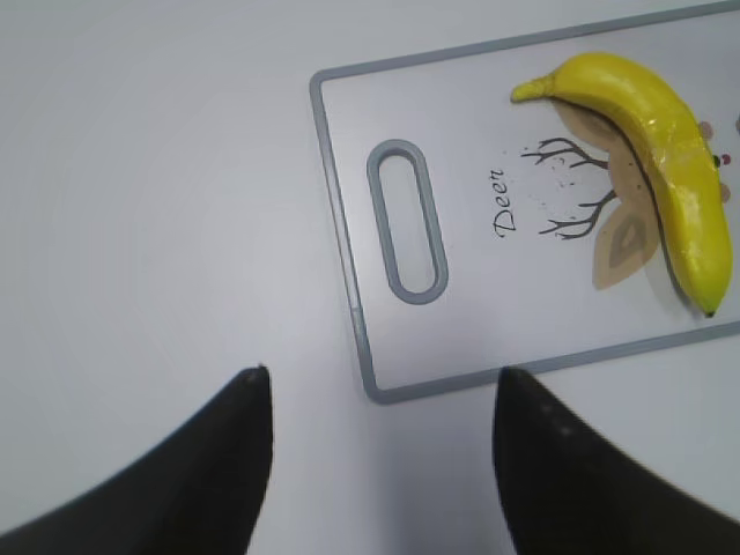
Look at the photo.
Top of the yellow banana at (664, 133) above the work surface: 36 mm
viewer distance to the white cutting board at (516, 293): 369 mm
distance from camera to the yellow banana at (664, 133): 350 mm
